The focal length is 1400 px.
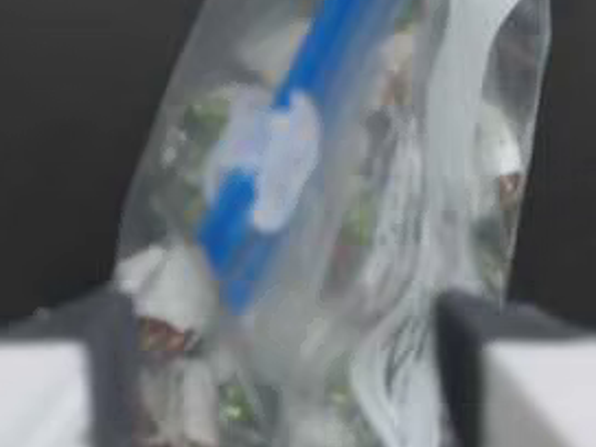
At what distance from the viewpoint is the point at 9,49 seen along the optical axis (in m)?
0.350

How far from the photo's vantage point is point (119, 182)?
333 mm

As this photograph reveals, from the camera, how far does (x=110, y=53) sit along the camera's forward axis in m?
0.355

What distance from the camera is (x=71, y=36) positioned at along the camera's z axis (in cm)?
35.6

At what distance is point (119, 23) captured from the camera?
0.361 m

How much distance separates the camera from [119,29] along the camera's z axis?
0.360m

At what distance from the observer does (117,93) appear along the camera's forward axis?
34.8cm

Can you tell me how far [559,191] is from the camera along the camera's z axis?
0.350 meters

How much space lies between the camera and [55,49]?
35.3cm
